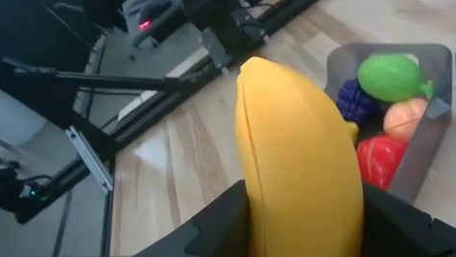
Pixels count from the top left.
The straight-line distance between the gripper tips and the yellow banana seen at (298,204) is 1.1 inches.
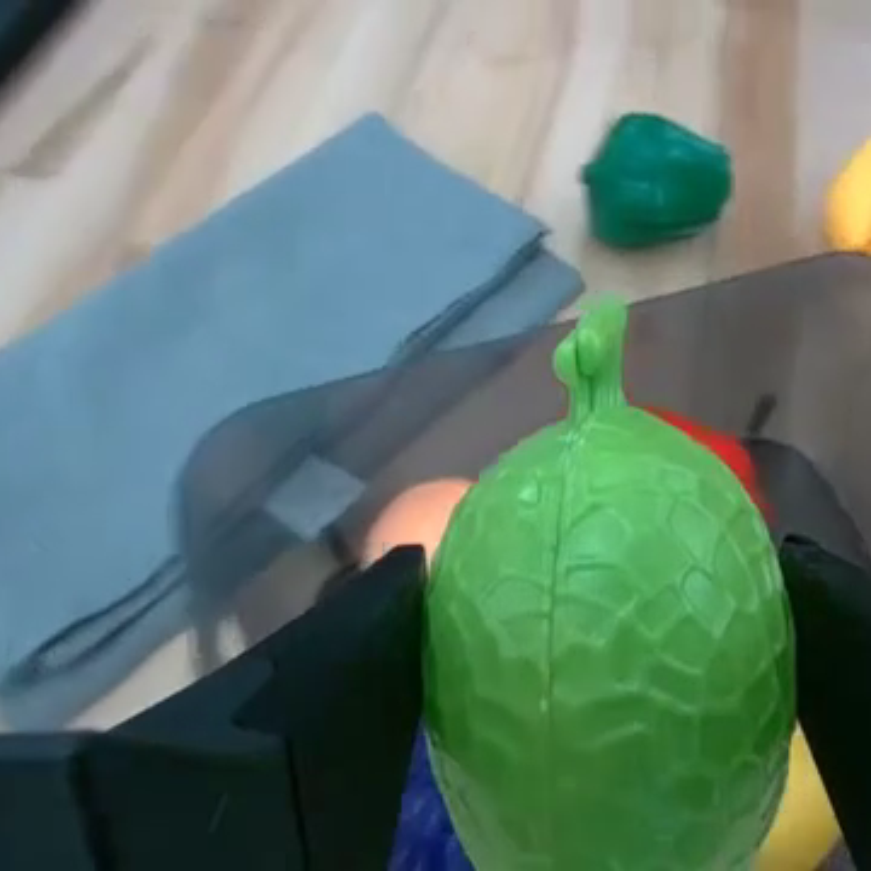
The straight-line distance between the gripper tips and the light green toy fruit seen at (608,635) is 1.3 inches.
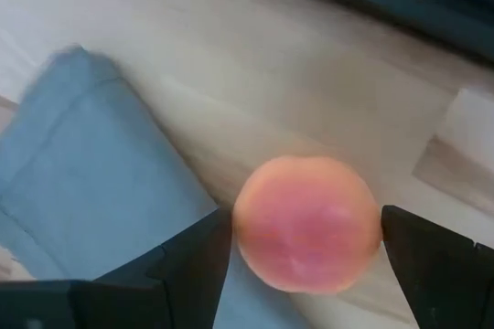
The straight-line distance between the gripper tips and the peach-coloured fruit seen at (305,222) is 0.4 inches.
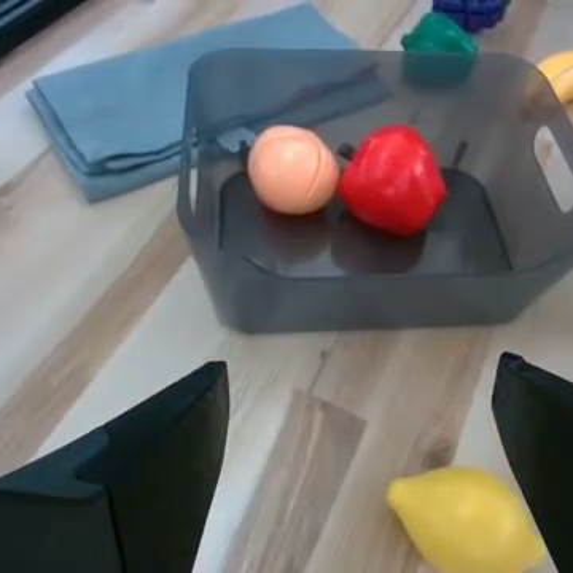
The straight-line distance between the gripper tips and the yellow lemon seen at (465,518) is 4.7 inches.
